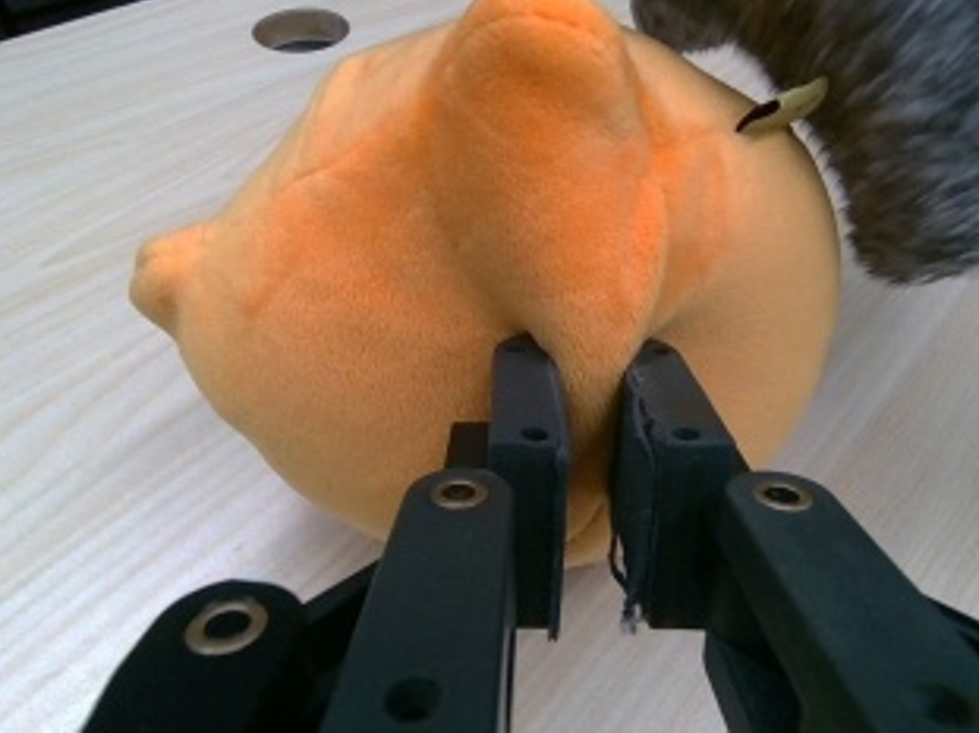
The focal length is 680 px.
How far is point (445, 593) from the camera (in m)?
0.06
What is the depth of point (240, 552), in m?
0.18
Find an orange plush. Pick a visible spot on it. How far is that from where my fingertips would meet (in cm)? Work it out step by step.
Where the fingertips would meet: pixel (585, 394), depth ≈ 11.2 cm
Orange plush: pixel (514, 184), depth ≈ 9.1 cm
Ahead = object depth − fingertip depth = 9.1 − 11.2 = -2.1 cm
Right of the fingertips ≈ -1.1 cm
Down from the fingertips ≈ -2.9 cm
Total distance = √(ahead² + right² + down²) = √((-2.1)² + (-1.1)² + (-2.9)²) = 3.7 cm
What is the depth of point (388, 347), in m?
0.11
